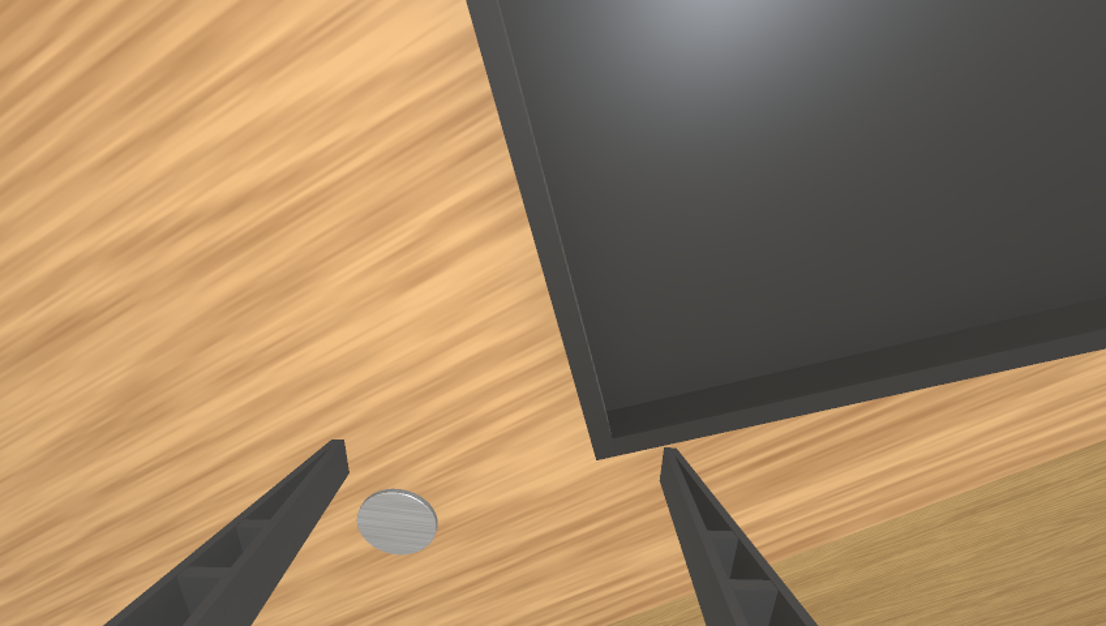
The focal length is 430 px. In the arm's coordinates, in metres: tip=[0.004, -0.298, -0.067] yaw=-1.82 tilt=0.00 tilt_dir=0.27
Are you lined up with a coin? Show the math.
Coin: at (397, 522)
Going straight down, the gripper lands at: (513, 408)
Gap right in the image ~ -0.037 m
Gap up in the image ~ -0.041 m
Image right, in the arm's axes = (cos(yaw), sin(yaw)) = (cos(-1.82), sin(-1.82)) = (-0.247, -0.969)
Image up, in the arm's axes = (-sin(yaw), cos(yaw)) = (0.969, -0.247)
Move = gap right * image right + gap up * image up = -0.037 * (-0.247, -0.969) + (-0.041) * (0.969, -0.247) = (-0.031, 0.046) m
Target = tip + move = (0.004, -0.298) + (-0.031, 0.046) = (-0.027, -0.252) m
Distance to move = sqrt((-0.031)**2 + 0.046**2) = 0.055 m
Lined up (within 0.02 m)? 0.055 >= 0.02, so no
